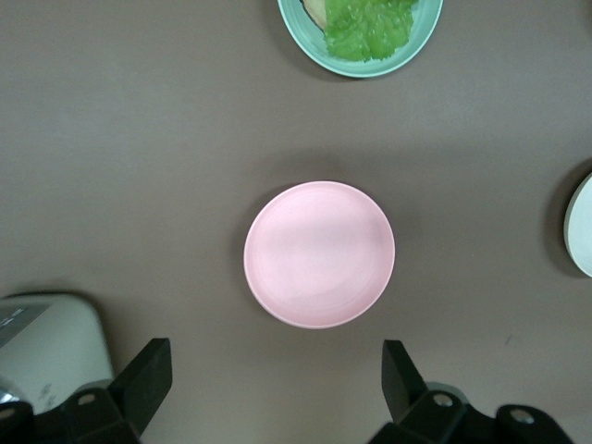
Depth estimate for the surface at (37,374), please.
Roughly 337 mm from the viewpoint.
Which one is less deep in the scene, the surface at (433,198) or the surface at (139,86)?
Going with the surface at (139,86).
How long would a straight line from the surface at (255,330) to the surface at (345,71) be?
Estimated: 361 mm.
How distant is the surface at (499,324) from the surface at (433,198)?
They're about 246 mm apart.
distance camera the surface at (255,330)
It's roughly 508 mm from the lens.
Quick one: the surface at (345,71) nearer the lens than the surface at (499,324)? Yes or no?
yes
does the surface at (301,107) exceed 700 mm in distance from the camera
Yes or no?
no
